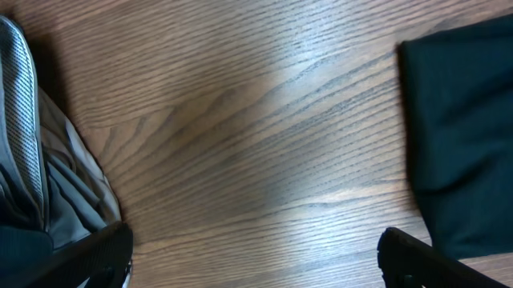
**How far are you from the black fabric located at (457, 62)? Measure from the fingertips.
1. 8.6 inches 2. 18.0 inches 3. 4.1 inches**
1

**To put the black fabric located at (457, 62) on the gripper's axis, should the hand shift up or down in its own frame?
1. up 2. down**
1

